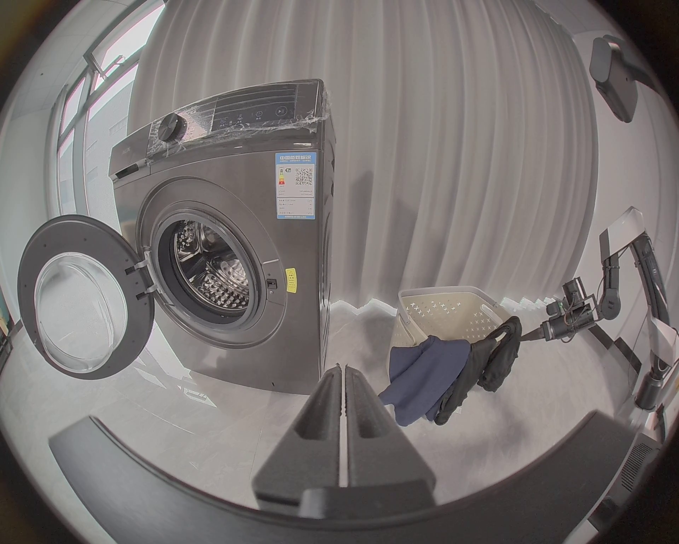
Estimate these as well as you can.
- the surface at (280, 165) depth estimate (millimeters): 264
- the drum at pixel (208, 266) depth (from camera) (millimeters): 673
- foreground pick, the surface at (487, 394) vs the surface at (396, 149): surface at (487, 394)
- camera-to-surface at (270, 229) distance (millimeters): 314
